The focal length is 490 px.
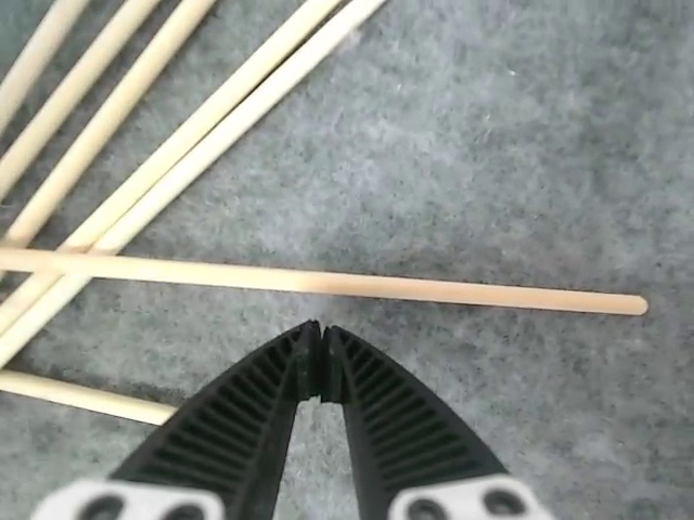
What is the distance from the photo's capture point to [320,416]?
0.143 metres

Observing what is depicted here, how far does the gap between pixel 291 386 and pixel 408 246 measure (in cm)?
5.2

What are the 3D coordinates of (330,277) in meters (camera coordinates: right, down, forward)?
(-0.007, 0.005, 0.133)

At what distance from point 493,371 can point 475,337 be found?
12 millimetres

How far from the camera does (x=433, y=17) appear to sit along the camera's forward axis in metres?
0.130

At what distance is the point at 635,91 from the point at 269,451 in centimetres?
13.1

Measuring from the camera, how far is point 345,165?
0.134 metres

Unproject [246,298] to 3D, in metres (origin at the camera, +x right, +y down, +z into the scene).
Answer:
(-0.031, 0.011, 0.137)

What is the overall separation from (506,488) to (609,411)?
0.087 m

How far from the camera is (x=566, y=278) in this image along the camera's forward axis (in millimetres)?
140

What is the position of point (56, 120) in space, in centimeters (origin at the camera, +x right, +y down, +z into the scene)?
(-7.8, -3.6, 12.7)

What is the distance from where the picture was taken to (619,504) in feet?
0.492

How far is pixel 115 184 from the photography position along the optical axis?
0.434 ft

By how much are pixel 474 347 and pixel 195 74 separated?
10.7 centimetres

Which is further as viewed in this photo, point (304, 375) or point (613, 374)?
point (613, 374)

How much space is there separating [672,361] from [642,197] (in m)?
0.050

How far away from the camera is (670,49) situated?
0.133 metres

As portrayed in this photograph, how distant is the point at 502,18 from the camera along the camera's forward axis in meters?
0.131

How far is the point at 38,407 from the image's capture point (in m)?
0.139
